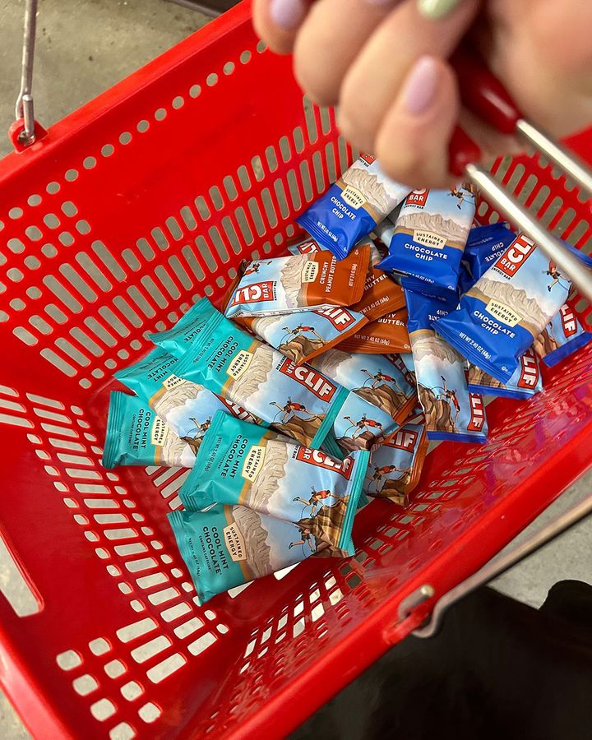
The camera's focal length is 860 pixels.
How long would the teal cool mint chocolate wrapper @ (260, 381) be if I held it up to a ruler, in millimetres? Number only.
156
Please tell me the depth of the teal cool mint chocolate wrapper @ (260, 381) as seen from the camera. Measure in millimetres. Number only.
678
